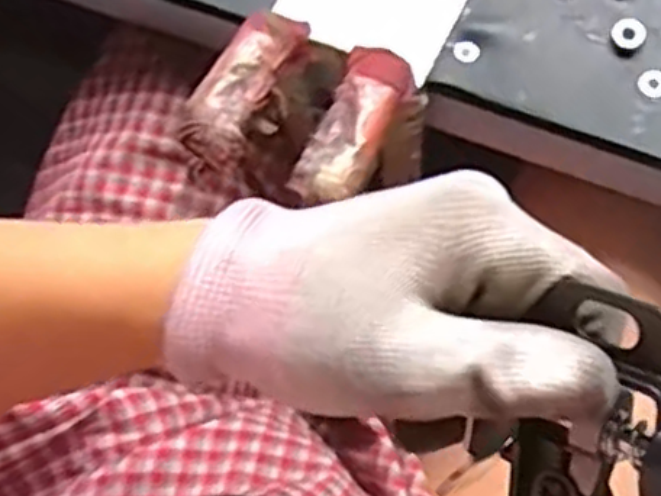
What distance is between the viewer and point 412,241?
0.227 metres

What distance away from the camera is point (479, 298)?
229 mm

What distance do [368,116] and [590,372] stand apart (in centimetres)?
17.8

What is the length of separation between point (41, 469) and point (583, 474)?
0.899 ft

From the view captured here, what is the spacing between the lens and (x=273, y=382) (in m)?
0.240

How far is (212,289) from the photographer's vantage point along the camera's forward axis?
249mm

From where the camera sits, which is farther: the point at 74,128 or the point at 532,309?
the point at 74,128

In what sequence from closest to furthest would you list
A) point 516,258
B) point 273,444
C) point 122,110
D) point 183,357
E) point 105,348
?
1. point 516,258
2. point 183,357
3. point 105,348
4. point 273,444
5. point 122,110

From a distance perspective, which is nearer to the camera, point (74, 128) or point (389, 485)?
point (389, 485)

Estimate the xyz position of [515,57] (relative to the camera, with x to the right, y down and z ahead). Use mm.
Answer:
(81, -82, 392)

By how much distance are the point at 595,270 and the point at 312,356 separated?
7.4cm

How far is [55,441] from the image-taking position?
41.6cm

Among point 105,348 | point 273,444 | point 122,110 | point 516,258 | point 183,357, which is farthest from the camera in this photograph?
point 122,110

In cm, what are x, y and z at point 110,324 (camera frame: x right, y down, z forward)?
(-6.0, 2.2, 27.4)

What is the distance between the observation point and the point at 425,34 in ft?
1.299

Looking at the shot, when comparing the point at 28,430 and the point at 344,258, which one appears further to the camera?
the point at 28,430

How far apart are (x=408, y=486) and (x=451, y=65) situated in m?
0.196

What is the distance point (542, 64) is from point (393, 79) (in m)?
0.072

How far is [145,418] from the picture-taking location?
42.3cm

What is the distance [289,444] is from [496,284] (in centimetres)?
20.8

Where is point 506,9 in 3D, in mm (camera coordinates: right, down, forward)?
(79, -105, 400)

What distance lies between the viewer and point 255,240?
253mm

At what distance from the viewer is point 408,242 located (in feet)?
0.745
